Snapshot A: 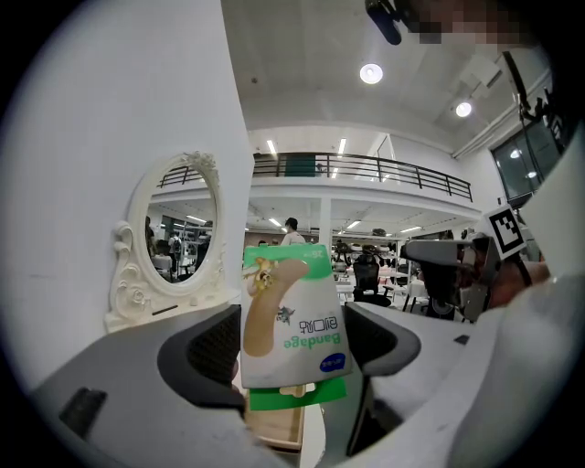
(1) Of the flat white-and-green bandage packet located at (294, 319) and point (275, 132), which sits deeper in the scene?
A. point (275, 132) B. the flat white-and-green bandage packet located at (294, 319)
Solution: A. point (275, 132)
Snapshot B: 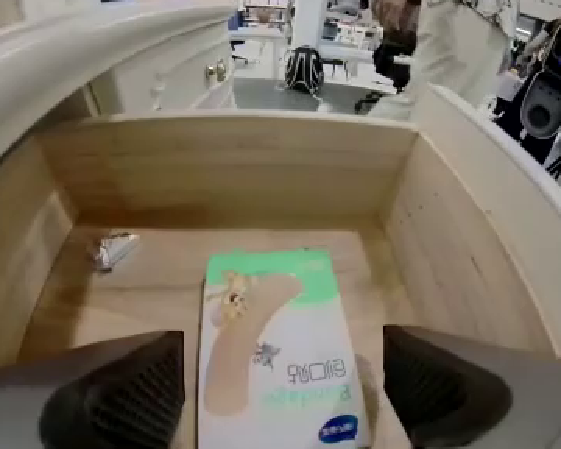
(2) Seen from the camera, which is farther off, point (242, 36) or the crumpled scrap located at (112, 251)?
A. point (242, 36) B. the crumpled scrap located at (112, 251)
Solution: A. point (242, 36)
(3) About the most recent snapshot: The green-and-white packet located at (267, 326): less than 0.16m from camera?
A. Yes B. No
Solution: A. Yes
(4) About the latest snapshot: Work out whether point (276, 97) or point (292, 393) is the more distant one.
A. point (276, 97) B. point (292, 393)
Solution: A. point (276, 97)
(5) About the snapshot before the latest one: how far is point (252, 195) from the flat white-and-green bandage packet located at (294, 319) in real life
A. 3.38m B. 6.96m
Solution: A. 3.38m
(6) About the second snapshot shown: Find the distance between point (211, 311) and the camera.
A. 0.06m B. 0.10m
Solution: B. 0.10m
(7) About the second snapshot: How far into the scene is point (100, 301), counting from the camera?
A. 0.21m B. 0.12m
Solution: B. 0.12m
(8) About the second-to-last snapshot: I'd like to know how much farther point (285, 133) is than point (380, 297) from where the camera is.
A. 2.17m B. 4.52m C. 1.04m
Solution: A. 2.17m
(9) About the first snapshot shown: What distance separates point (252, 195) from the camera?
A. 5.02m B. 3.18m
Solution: B. 3.18m
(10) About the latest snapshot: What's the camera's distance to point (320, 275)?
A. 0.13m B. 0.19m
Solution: A. 0.13m
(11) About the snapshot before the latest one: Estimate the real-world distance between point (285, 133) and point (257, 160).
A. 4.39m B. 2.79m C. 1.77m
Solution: C. 1.77m
